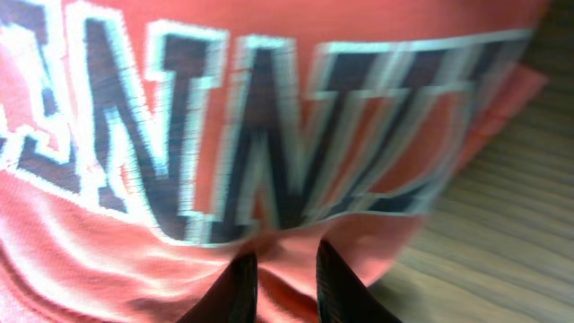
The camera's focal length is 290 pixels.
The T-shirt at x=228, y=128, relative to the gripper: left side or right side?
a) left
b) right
a)
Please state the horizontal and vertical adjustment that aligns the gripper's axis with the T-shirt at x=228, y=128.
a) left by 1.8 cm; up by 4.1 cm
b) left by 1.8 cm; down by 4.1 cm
a)
